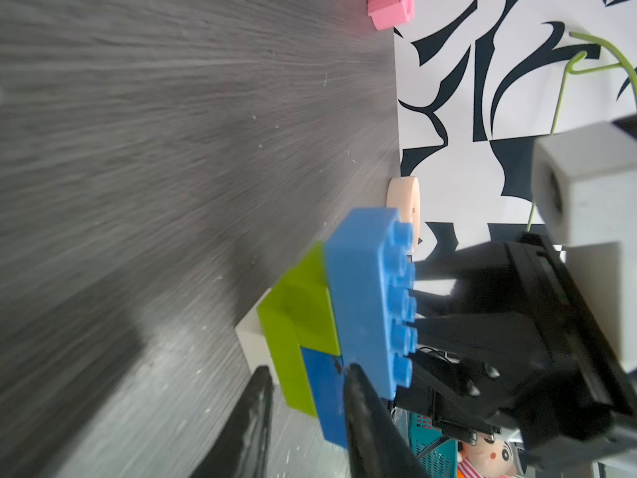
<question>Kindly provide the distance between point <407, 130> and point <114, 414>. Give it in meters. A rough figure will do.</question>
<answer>around 0.62 meters</answer>
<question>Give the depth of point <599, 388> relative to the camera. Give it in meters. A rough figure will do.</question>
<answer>around 0.11 meters</answer>
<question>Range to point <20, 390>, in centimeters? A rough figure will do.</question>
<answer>around 6 centimeters</answer>
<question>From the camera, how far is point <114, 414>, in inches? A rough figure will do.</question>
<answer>around 3 inches</answer>
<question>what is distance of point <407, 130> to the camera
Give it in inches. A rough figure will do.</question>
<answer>around 23 inches</answer>
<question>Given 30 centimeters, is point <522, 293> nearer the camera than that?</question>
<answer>yes</answer>
